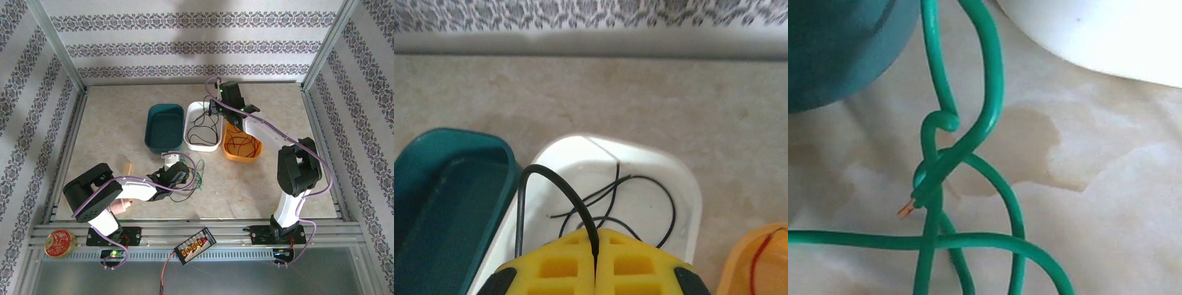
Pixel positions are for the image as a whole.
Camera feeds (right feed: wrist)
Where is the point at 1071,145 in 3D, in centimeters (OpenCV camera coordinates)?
(2.4, 0.0, 14.7)

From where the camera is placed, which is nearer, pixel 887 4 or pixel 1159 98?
pixel 887 4

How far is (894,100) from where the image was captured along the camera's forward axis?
136 mm

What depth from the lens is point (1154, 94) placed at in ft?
0.543

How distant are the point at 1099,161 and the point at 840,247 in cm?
7.6

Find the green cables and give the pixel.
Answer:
(885, 240)

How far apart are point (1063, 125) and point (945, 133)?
35mm

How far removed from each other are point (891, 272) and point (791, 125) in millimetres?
46

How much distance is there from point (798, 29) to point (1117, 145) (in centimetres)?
9.6

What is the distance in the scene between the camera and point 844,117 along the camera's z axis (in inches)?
5.08

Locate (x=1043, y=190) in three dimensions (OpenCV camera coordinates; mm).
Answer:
(15, 12, 137)

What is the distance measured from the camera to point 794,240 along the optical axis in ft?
0.355

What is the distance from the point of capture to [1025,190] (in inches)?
5.31

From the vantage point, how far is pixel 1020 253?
0.395 feet

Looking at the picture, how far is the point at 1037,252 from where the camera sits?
121 mm

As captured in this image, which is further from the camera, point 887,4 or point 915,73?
point 915,73

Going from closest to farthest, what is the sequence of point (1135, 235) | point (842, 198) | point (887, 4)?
point (887, 4)
point (842, 198)
point (1135, 235)

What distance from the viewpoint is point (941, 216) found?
0.400 feet
